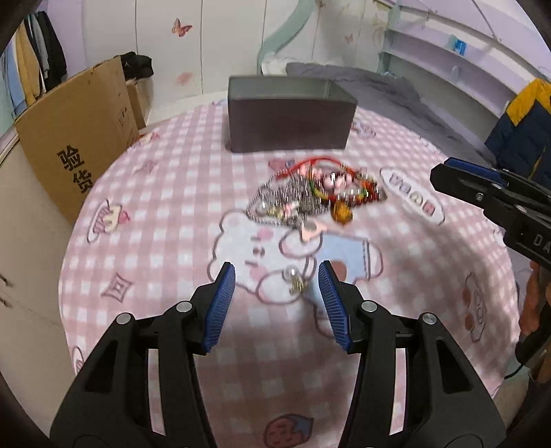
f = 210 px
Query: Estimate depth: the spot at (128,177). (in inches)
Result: 7.7 inches
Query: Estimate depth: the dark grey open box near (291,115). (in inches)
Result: 8.0 inches
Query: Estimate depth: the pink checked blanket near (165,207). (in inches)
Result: 6.9 inches
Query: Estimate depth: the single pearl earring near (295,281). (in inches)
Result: 5.5 inches
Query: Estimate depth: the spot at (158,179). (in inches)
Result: 7.7 inches
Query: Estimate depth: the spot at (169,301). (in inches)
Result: 4.8 inches
